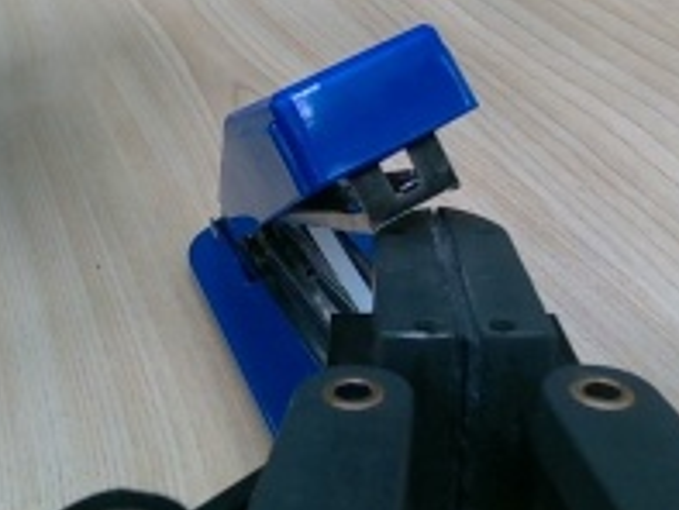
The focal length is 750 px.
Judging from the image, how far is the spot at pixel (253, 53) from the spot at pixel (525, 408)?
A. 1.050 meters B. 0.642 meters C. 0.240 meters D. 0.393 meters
C. 0.240 meters
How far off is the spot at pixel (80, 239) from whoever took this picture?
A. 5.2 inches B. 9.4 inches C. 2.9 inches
B. 9.4 inches
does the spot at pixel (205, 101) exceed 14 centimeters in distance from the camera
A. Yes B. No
A. Yes
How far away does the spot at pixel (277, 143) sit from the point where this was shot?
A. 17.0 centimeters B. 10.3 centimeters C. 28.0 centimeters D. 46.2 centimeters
B. 10.3 centimeters
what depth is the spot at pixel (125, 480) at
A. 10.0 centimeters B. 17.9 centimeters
B. 17.9 centimeters
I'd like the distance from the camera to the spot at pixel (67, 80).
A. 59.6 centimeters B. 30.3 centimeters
B. 30.3 centimeters
